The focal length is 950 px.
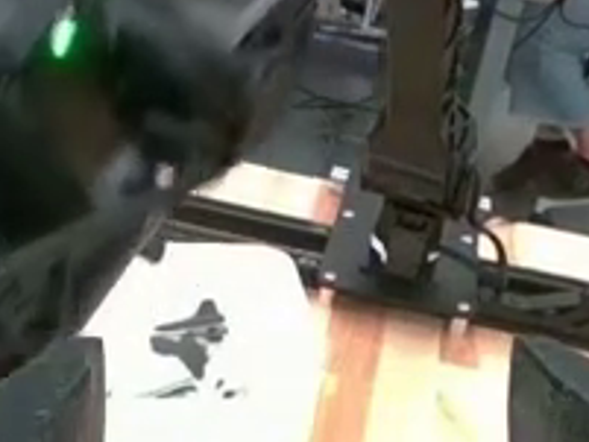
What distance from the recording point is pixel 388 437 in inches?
25.51

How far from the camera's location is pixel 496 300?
2.553 ft

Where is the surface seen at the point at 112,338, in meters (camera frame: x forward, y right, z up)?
(0.671, -0.130, -0.083)

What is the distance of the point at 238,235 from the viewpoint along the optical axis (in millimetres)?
844

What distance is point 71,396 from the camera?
0.09 m

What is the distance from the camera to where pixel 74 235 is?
0.26m

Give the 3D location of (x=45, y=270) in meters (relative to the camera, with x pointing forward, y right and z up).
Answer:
(0.257, -0.069, -0.014)

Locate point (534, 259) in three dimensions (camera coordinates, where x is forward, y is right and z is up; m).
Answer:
(0.881, 0.216, -0.034)

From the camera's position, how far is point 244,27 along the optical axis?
325 mm

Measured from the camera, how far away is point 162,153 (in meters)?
0.28

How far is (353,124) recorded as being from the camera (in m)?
2.72

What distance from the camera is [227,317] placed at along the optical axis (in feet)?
2.26
